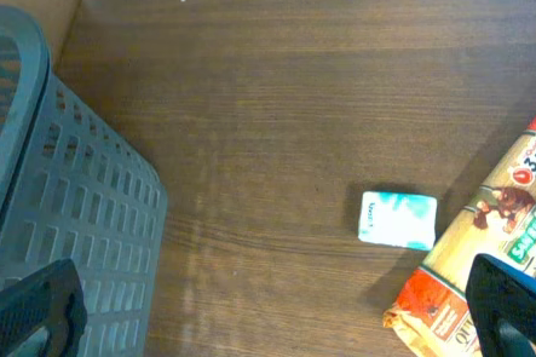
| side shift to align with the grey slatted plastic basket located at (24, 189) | 16 cm left. |
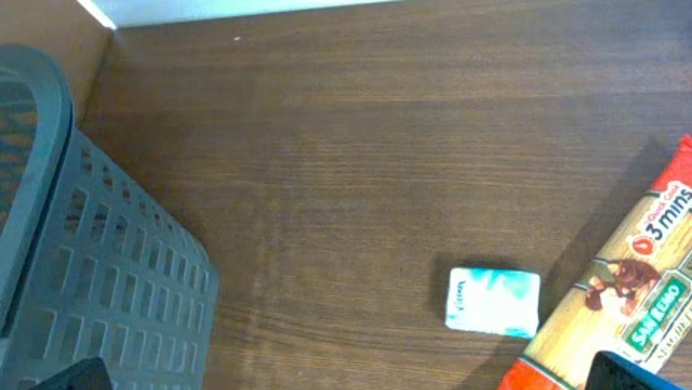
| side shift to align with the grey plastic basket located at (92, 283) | 16 cm left. |
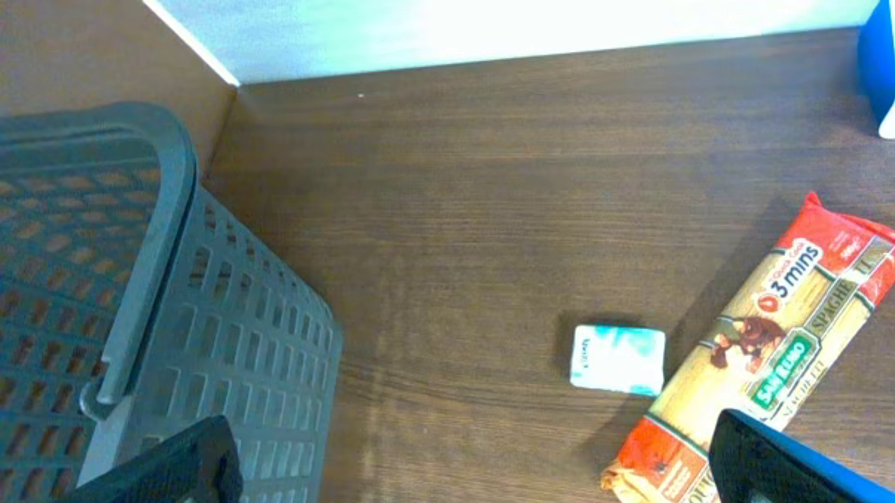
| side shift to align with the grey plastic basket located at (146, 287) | 16 cm left. |
